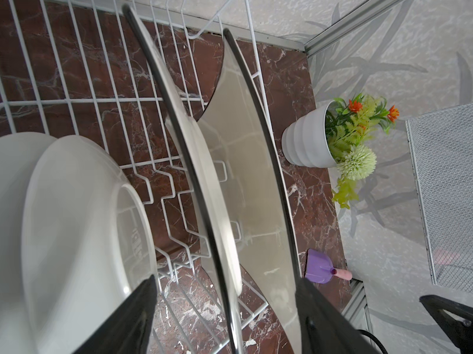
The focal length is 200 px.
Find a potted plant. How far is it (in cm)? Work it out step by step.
Position in the image: (346, 123)
Endpoints: (315, 110), (375, 164)
Apparent size = sqrt((375 - 315)^2 + (164 - 110)^2) = 81 px
Actual size: about 14.4 cm
Distance = focal length * actual size / apparent size = 200 * 14.4 / 81 = 35.6 cm
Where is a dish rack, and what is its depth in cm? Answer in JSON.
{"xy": [192, 303], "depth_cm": 31.8}
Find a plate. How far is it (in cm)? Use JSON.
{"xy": [87, 245], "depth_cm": 11.4}
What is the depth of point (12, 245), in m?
0.088
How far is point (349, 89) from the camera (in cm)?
57.7
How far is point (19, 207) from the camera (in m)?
0.096
